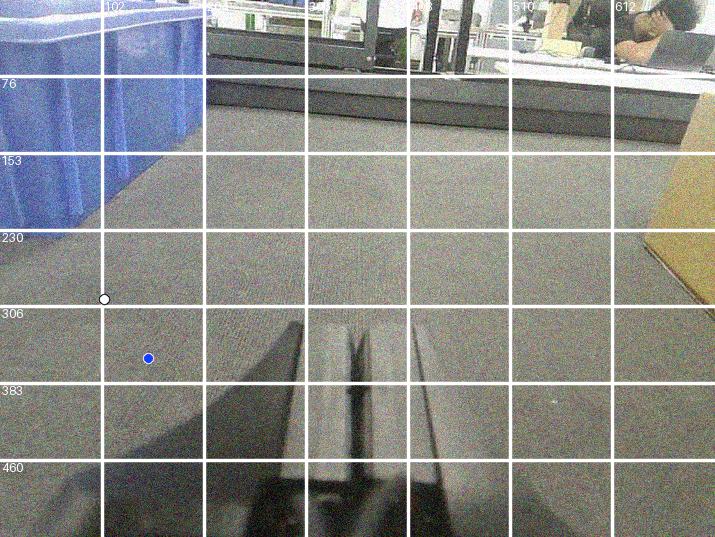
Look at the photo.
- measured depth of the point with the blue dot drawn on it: 31.8 centimeters
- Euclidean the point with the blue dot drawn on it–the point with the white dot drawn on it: 7.8 centimeters
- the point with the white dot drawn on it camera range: 37.2 centimeters
